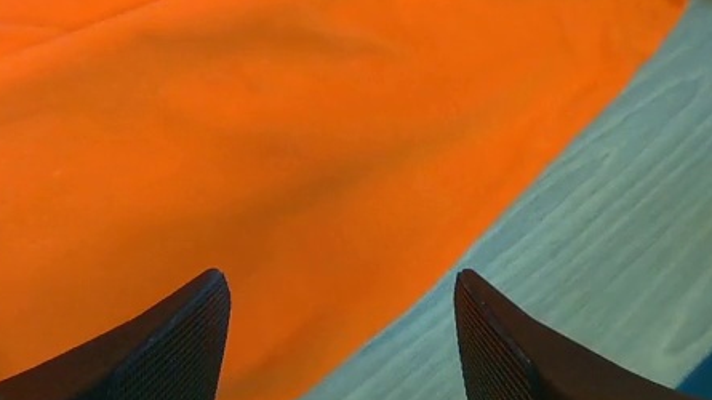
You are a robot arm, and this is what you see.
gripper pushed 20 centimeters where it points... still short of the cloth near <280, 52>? no
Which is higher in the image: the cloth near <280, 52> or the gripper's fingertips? In the image, the cloth near <280, 52> appears higher than the gripper's fingertips.
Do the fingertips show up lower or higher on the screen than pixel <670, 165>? In the photo, the fingertips appear lower than pixel <670, 165>.
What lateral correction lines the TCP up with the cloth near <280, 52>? That's 2.3 centimeters left.
